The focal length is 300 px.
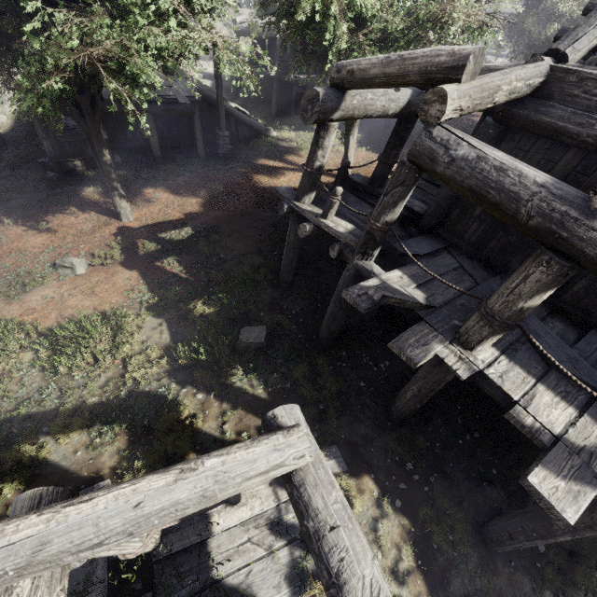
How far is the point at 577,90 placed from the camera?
421 cm

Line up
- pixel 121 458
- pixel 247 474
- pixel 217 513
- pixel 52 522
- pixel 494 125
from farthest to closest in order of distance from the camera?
pixel 121 458
pixel 494 125
pixel 217 513
pixel 247 474
pixel 52 522

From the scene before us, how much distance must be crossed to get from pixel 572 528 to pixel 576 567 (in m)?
2.61

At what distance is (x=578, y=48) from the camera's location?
4.54 metres

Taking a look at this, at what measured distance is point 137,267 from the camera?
9.43m

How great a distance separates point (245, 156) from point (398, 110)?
40.7ft

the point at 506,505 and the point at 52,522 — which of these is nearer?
the point at 52,522

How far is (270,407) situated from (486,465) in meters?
4.25

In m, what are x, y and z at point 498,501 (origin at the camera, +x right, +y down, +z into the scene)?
(3.58, 3.63, 5.34)

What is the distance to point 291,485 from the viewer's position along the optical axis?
10.5 ft

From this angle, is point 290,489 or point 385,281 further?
point 385,281

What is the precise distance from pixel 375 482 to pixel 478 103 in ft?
19.9

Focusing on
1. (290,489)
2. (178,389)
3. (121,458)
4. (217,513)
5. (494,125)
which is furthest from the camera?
(178,389)

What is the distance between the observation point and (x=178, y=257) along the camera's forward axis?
993 centimetres

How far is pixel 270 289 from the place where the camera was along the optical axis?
9.01 meters

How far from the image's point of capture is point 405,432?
582 centimetres

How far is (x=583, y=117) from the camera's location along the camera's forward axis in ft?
13.8

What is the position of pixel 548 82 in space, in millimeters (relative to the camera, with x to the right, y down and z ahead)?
(3714, -3202, 4426)

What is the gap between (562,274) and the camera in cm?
320

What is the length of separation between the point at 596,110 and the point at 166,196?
43.9 ft

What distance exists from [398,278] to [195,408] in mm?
4680

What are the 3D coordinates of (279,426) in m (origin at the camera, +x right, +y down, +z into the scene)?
(-0.23, 1.52, 3.54)

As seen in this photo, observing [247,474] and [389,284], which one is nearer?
[247,474]
